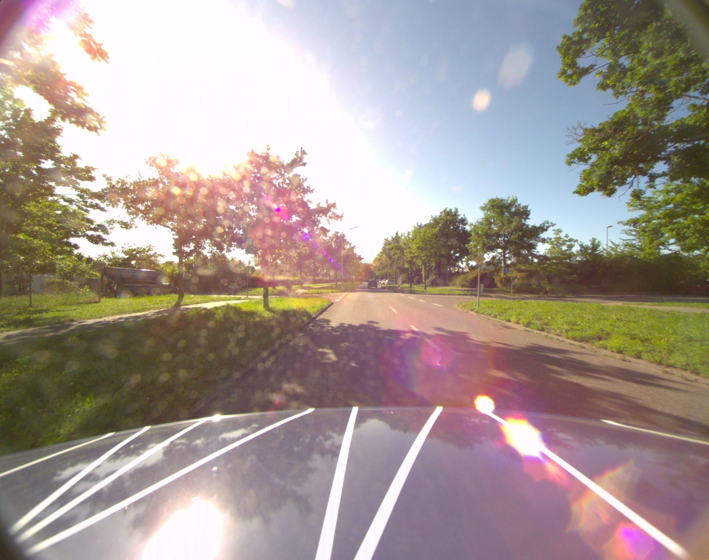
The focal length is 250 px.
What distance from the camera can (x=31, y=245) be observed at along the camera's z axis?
41.4ft

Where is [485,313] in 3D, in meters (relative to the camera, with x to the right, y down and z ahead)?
(5.87, 1.41, 11.29)

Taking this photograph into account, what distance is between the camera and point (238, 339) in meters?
6.72

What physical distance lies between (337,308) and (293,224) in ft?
18.6

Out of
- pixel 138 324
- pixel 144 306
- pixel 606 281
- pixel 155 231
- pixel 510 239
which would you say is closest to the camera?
pixel 138 324

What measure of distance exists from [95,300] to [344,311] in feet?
47.4

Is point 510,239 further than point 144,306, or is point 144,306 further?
point 510,239

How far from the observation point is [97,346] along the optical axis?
19.0 ft

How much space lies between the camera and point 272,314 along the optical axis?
10.9 meters

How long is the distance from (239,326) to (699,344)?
1214 cm

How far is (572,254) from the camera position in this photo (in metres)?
27.9

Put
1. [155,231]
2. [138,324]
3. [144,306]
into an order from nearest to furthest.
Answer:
1. [138,324]
2. [144,306]
3. [155,231]

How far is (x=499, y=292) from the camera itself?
27283mm

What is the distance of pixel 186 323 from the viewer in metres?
8.44

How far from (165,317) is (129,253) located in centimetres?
3634

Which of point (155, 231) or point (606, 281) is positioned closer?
point (155, 231)

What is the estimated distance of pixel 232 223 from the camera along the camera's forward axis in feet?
34.8

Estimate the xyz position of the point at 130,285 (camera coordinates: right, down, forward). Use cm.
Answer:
(-1856, 24, 2046)

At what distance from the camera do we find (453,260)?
43278 mm

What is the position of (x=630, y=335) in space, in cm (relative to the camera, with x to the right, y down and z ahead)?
(740, 141, 671)

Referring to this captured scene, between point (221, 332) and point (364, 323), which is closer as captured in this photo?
point (221, 332)

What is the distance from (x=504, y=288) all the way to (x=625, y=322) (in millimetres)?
21503

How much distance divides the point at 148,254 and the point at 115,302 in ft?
89.1
